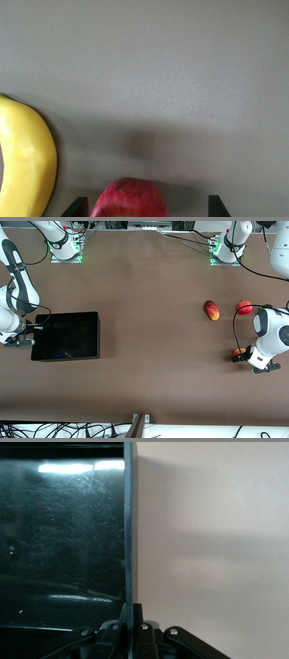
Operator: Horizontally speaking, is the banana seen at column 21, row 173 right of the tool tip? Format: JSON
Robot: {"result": false}
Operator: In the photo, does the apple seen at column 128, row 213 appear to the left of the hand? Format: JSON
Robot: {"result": true}
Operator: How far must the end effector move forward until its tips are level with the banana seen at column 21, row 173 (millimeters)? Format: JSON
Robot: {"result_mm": 10}
